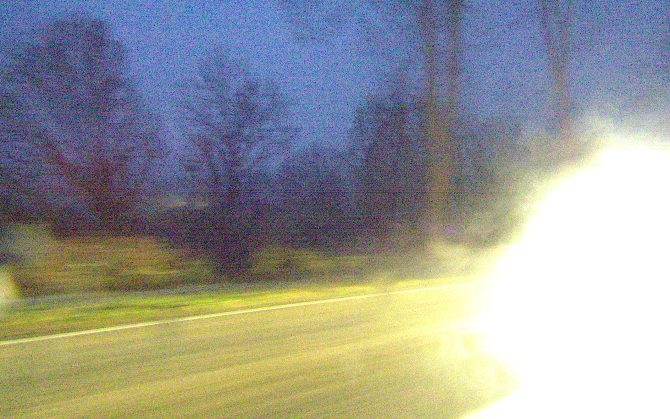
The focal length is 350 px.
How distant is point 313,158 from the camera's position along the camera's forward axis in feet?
150

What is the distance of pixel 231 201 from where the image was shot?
3724 cm

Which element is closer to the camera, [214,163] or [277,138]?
[214,163]

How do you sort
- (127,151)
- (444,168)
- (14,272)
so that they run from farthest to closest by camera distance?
(127,151)
(444,168)
(14,272)

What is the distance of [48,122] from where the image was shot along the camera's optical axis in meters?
32.1

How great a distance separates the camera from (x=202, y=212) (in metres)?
37.1

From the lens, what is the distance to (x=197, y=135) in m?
40.0

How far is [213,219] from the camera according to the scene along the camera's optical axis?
111 feet

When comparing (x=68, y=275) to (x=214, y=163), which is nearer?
(x=68, y=275)

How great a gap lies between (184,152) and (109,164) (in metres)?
12.0

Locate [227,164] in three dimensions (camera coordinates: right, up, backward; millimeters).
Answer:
(-11703, 4680, -38328)

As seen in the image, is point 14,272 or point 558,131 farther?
point 558,131

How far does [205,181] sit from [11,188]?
15.6 meters

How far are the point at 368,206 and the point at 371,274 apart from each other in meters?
36.9

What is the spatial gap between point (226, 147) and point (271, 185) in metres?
16.9

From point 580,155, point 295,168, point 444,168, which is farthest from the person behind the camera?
point 295,168

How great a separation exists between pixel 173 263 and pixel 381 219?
37.1 m

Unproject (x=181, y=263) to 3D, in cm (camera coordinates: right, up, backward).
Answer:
(-414, -141, -941)

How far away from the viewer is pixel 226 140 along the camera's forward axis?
127 ft

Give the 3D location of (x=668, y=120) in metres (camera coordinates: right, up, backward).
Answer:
(26.24, 6.70, -27.40)

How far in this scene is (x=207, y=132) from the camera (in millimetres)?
37873

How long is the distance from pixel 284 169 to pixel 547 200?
40.1 metres

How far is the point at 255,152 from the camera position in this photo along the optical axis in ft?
123
